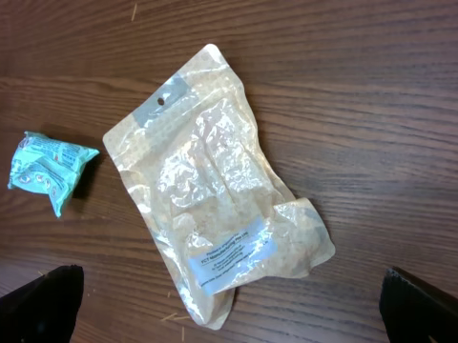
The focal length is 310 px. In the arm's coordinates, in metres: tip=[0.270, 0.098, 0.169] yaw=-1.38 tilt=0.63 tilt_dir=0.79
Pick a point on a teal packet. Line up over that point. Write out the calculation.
Teal packet: pixel (51, 160)
Where the gripper would land: (305, 230)
Gap right in the picture ≈ -0.289 m
Gap up in the picture ≈ 0.064 m
Picture right, in the arm's axes = (cos(yaw), sin(yaw)) = (cos(-1.38), sin(-1.38)) = (0.190, -0.982)
Picture up, in the arm's axes = (-sin(yaw), cos(yaw)) = (0.982, 0.190)
Move = gap right × picture right + gap up × picture up = -0.289 × (0.190, -0.982) + 0.064 × (0.982, 0.190) = (0.008, 0.296) m
Goal = tip + move = (0.270, 0.098) + (0.008, 0.296) = (0.278, 0.394) m
Distance to move = √(0.008² + 0.296²) = 0.296 m
Lined up before moving (within 0.02 m)? 0.296 ≥ 0.02, so no
